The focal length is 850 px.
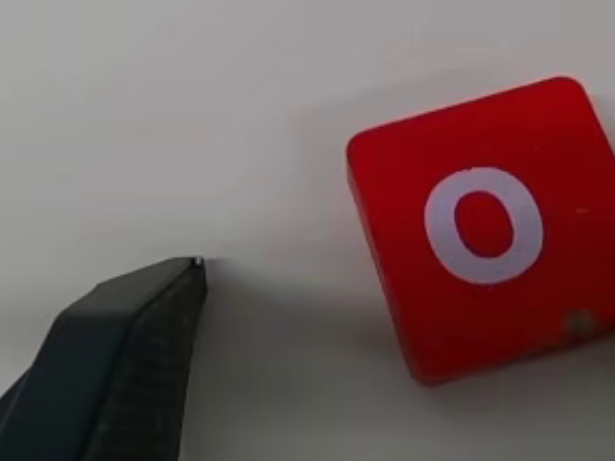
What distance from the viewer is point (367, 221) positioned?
0.100 meters

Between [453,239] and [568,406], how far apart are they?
0.025 meters

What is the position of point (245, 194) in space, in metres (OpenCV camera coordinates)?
(-0.008, -0.005, 0.112)

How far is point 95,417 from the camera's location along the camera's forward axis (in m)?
0.067

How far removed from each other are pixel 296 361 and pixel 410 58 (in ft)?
0.145

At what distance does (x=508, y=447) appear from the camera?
100 mm

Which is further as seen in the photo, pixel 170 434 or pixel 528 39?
pixel 528 39

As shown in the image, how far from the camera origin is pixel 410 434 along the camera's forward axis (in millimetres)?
101

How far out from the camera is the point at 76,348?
2.90 inches

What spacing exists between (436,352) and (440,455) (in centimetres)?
1.4

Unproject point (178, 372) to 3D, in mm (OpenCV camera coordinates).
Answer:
(-13, 15, 91)

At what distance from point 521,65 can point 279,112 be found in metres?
0.034

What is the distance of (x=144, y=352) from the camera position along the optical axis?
7.8 cm

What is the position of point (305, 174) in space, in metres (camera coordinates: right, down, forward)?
(0.000, -0.007, 0.112)

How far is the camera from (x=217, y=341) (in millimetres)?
107

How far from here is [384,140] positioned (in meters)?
0.102

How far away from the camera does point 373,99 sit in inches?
4.51

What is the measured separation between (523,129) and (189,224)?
4.4cm

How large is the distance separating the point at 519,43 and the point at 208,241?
5.0cm
